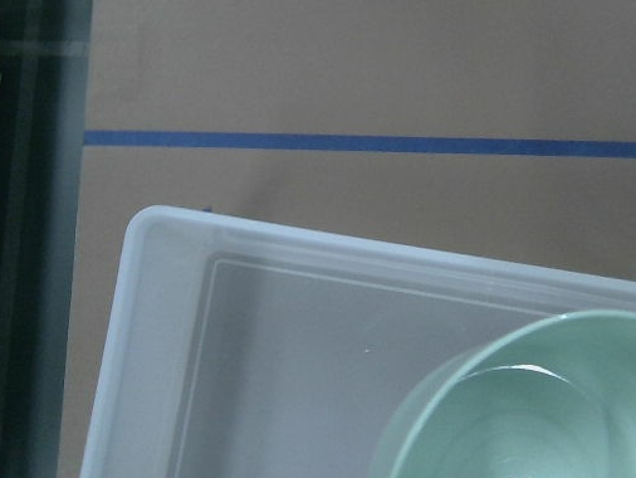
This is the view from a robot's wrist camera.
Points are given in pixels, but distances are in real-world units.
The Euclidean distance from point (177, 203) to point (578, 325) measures 25cm.
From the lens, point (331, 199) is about 35cm away.
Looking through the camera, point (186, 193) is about 36cm away.
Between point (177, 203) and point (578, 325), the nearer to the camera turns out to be point (578, 325).
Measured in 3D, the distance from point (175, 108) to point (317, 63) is 9cm.
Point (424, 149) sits 35cm from the camera.
